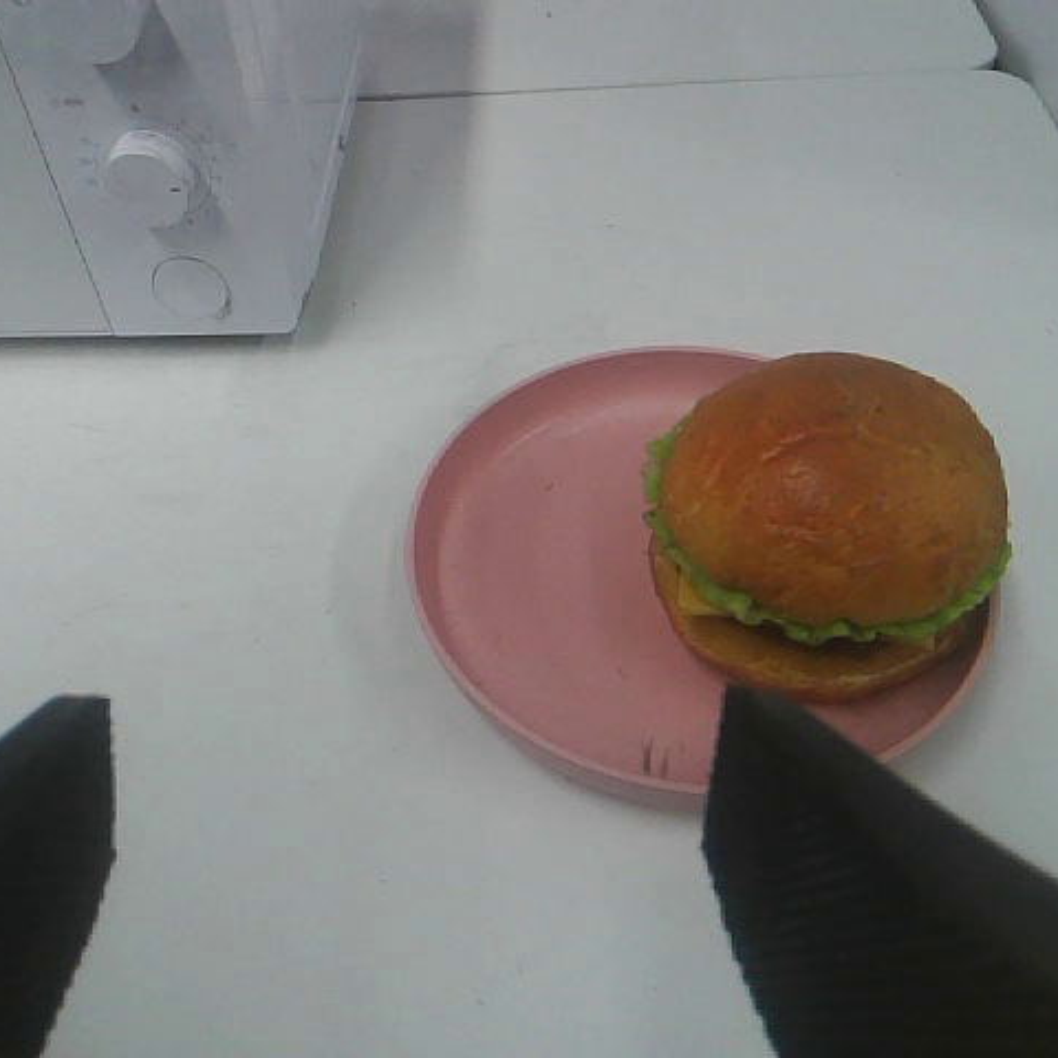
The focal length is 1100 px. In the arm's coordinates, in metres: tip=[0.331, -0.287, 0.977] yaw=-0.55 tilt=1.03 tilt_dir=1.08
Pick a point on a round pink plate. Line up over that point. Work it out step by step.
Round pink plate: pixel (534, 576)
Spot straight below the gripper: below the image
Error right in the image ~ 0.032 m
Error up in the image ~ 0.193 m
Image right, in the arm's axes = (cos(yaw), sin(yaw)) = (cos(-0.55), sin(-0.55)) = (0.853, -0.523)
Image up, in the arm's axes = (-sin(yaw), cos(yaw)) = (0.523, 0.853)
Move = error right * image right + error up * image up = 0.032 * (0.853, -0.523) + 0.193 * (0.523, 0.853) = (0.128, 0.148) m
Goal = tip + move = (0.331, -0.287) + (0.128, 0.148) = (0.459, -0.139) m
Distance to move = sqrt(0.128**2 + 0.148**2) = 0.196 m
Lined up before moving (within 0.02 m)? 0.196 >= 0.02, so no
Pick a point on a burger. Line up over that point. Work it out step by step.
Burger: pixel (829, 523)
Spot straight below the gripper: below the image
Error right in the image ~ 0.116 m
Error up in the image ~ 0.147 m
Image right, in the arm's axes = (cos(yaw), sin(yaw)) = (cos(-0.55), sin(-0.55)) = (0.853, -0.523)
Image up, in the arm's axes = (-sin(yaw), cos(yaw)) = (0.523, 0.853)
Move = error right * image right + error up * image up = 0.116 * (0.853, -0.523) + 0.147 * (0.523, 0.853) = (0.176, 0.065) m
Goal = tip + move = (0.331, -0.287) + (0.176, 0.065) = (0.507, -0.222) m
Distance to move = sqrt(0.176**2 + 0.065**2) = 0.188 m
Lined up before moving (within 0.02 m)? 0.188 >= 0.02, so no
